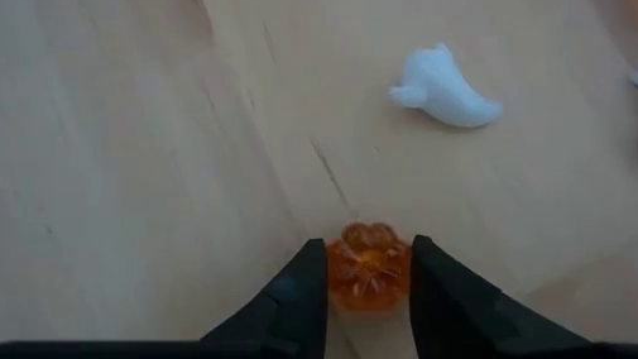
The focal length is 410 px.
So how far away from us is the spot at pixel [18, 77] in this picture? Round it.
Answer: ~12 centimeters
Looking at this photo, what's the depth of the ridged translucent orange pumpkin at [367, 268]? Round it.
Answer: ~10 centimeters
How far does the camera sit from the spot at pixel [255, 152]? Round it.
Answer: ~12 centimeters
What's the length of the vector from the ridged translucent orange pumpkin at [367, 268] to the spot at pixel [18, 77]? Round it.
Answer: ~11 centimeters
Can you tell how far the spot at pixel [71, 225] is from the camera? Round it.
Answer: ~11 centimeters
